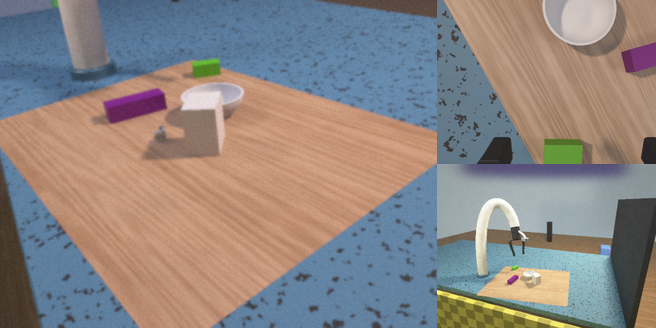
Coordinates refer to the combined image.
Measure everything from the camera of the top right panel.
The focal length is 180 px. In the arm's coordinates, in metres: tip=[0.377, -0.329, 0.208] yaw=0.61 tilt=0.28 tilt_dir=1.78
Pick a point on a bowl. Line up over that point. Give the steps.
Bowl: pixel (579, 7)
Going straight down, the gripper lands at: (558, 110)
Error right in the picture ~ 0.029 m
Error up in the picture ~ 0.137 m
Picture right, in the arm's axes = (cos(yaw), sin(yaw)) = (cos(0.61), sin(0.61)) = (0.820, 0.573)
Picture up, in the arm's axes = (-sin(yaw), cos(yaw)) = (-0.573, 0.820)
Move = error right * picture right + error up * picture up = 0.029 * (0.820, 0.573) + 0.137 * (-0.573, 0.820) = (-0.055, 0.129) m
Target = tip + move = (0.377, -0.329) + (-0.055, 0.129) = (0.322, -0.200) m
Distance to move = sqrt((-0.055)**2 + 0.129**2) = 0.140 m
Already lined up (within 0.02 m)? 0.140 >= 0.02, so no
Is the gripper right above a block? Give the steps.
Block: pixel (563, 152)
Going straight down, the gripper lands at: (558, 110)
Error right in the picture ~ 0.004 m
Error up in the picture ~ -0.049 m
Picture right, in the arm's axes = (cos(yaw), sin(yaw)) = (cos(0.61), sin(0.61)) = (0.820, 0.573)
Picture up, in the arm's axes = (-sin(yaw), cos(yaw)) = (-0.573, 0.820)
Move = error right * picture right + error up * picture up = 0.004 * (0.820, 0.573) + (-0.049) * (-0.573, 0.820) = (0.031, -0.038) m
Target = tip + move = (0.377, -0.329) + (0.031, -0.038) = (0.408, -0.367) m
Distance to move = sqrt(0.031**2 + (-0.038)**2) = 0.049 m
Lined up (within 0.02 m)? 0.049 >= 0.02, so no
